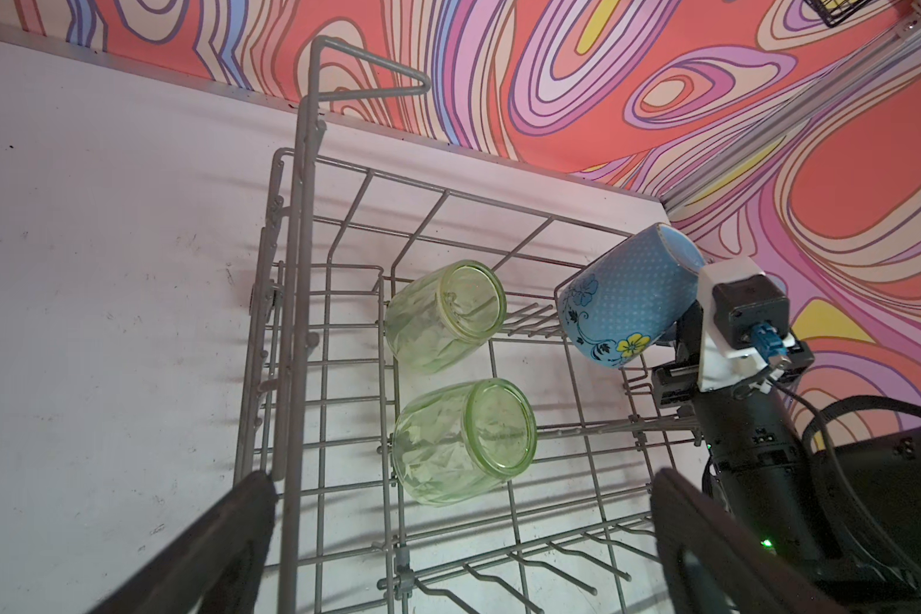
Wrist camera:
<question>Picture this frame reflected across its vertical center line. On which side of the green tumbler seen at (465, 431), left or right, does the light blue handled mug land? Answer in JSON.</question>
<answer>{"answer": "left"}</answer>
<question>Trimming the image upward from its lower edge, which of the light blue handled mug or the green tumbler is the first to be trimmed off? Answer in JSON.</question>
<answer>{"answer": "the green tumbler"}</answer>
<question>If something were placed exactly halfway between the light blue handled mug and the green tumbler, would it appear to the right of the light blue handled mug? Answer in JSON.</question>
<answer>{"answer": "no"}</answer>
